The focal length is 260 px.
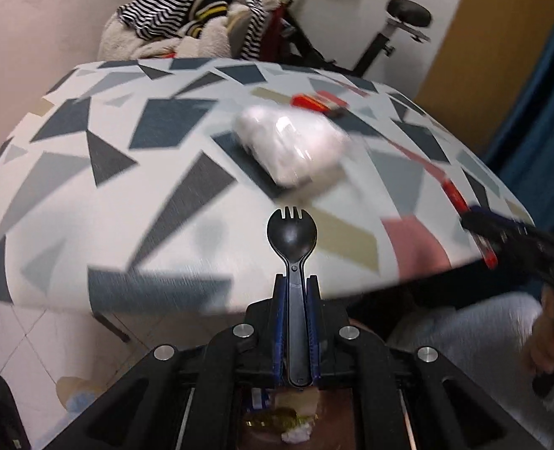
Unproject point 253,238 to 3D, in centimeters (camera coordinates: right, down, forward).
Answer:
(-2.0, 1.1, 21.5)

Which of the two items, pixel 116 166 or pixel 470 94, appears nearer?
pixel 116 166

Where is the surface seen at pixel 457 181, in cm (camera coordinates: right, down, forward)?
(30.7, -7.3, 35.7)

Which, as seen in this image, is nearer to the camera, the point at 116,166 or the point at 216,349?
the point at 216,349

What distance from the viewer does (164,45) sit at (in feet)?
2.09

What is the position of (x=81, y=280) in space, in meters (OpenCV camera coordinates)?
(-0.154, 0.045, 0.156)

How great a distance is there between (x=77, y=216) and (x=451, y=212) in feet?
1.43

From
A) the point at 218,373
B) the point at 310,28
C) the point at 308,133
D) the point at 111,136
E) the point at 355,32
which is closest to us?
the point at 218,373

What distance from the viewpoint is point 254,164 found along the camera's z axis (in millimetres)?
274

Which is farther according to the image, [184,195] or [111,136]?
[111,136]

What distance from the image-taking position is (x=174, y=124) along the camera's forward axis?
11.88 inches

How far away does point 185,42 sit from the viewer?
0.63 m

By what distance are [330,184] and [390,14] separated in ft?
3.39

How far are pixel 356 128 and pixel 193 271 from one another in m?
0.34

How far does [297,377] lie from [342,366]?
0.02m

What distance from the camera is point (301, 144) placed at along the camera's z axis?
22.2cm

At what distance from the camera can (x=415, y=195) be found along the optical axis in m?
0.30

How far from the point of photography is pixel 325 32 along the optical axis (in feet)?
3.64

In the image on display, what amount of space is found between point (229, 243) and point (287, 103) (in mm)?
298

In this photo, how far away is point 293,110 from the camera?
24.0cm

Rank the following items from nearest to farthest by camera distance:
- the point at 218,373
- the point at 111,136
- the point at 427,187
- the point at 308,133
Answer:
the point at 218,373, the point at 308,133, the point at 111,136, the point at 427,187

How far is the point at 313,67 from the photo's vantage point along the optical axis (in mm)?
928

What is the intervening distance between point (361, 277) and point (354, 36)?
1.37 metres
